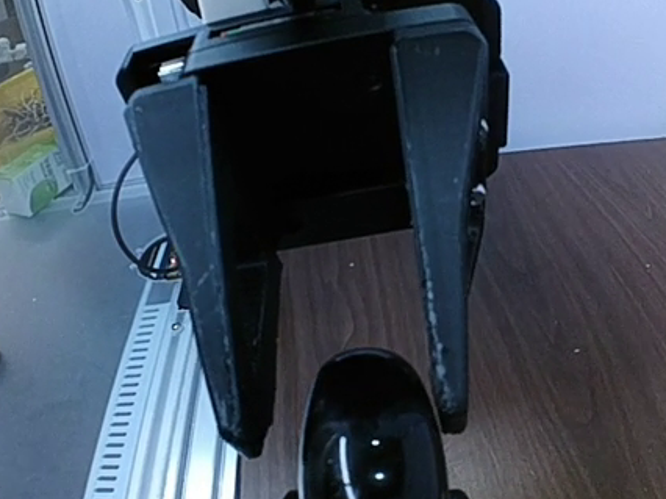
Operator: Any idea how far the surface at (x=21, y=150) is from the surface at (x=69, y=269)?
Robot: 354 millimeters
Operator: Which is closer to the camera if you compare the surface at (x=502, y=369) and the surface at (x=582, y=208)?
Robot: The surface at (x=502, y=369)
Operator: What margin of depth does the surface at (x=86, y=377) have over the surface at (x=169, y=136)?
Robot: 366 millimeters
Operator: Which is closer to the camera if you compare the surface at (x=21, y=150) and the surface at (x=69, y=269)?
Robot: The surface at (x=69, y=269)
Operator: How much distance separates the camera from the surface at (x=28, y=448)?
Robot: 405 millimeters
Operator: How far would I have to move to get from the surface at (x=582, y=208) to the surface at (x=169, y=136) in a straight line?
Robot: 580 millimeters
